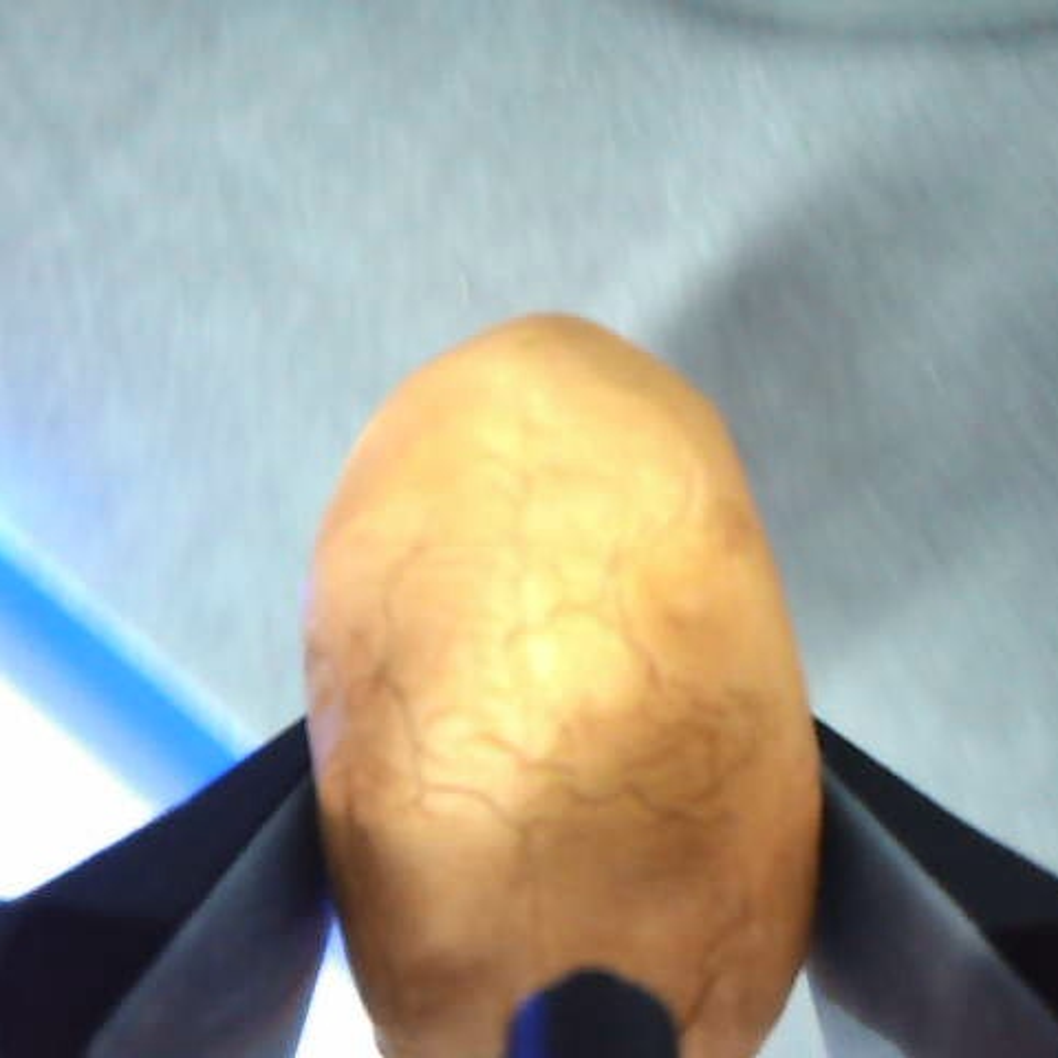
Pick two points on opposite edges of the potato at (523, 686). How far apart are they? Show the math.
Real span ≈ 4.7 cm
Edges: (309, 686), (803, 686)
Span in pixels = 803 - 309 = 494 px
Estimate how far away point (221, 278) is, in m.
0.20
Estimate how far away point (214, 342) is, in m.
0.20
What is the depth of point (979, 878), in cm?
8.8
